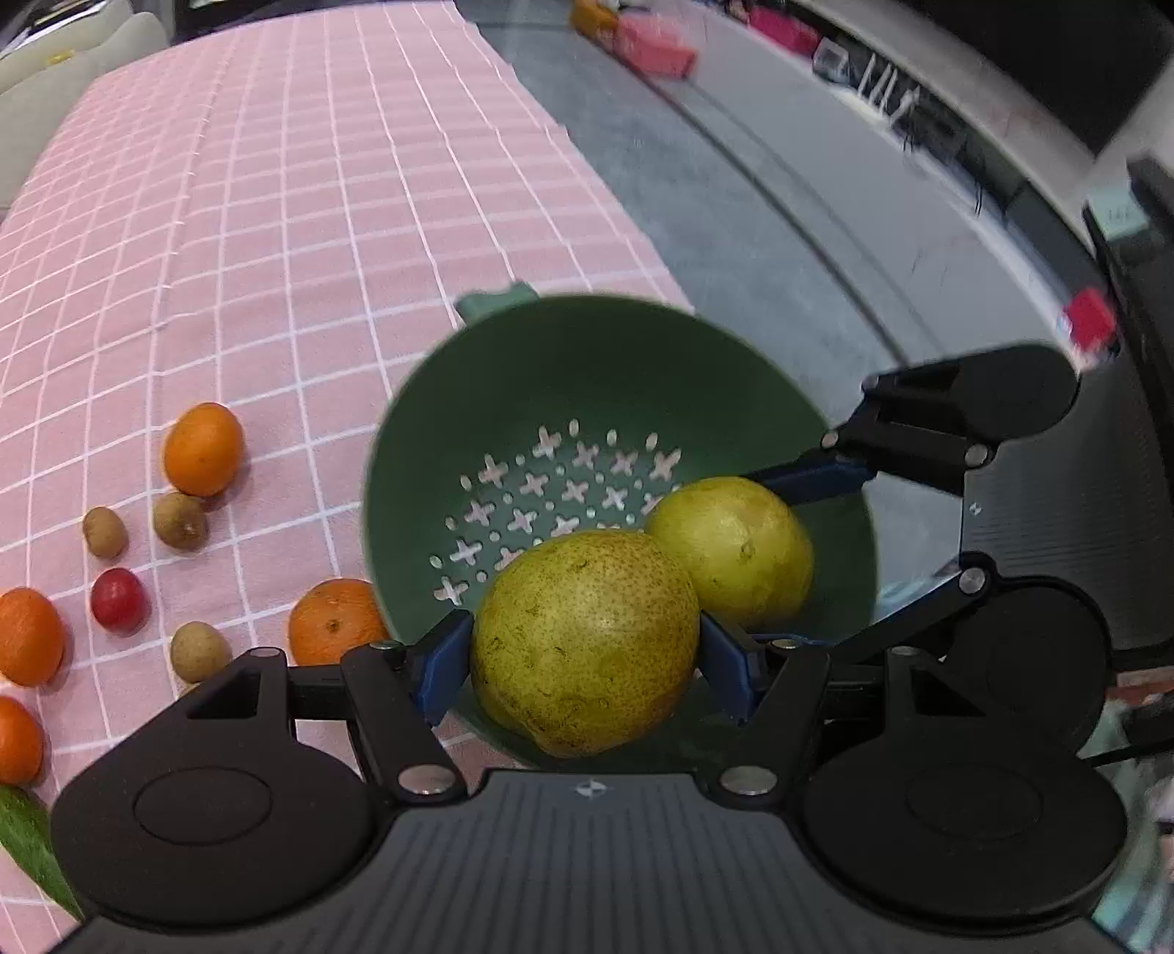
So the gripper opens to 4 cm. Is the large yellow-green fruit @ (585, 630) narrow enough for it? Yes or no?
no

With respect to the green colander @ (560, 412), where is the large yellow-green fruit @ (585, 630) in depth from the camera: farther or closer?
closer

